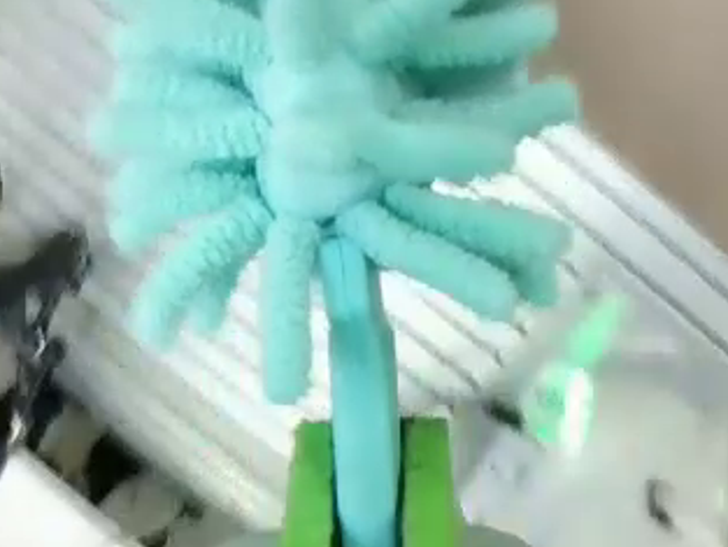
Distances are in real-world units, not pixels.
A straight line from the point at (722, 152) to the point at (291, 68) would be three hundred forty-six millimetres long.
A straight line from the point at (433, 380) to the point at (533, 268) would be five hundred fifty-two millimetres long.
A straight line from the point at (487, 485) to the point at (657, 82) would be three hundred seventy-six millimetres long.
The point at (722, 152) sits three hundred ninety-one millimetres from the camera.
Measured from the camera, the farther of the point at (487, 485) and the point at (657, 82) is the point at (487, 485).
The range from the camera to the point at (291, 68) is one hundred three millimetres.
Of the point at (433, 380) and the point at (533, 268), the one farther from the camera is the point at (433, 380).
